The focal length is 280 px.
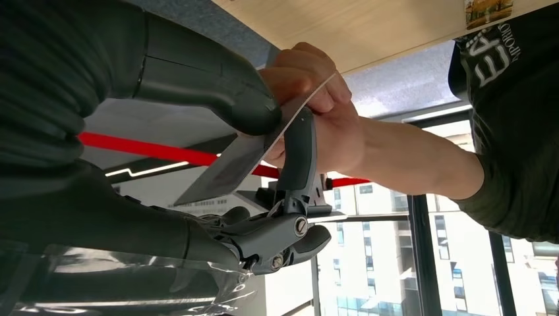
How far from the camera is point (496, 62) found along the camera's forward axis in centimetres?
61.9

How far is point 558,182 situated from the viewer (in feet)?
1.49
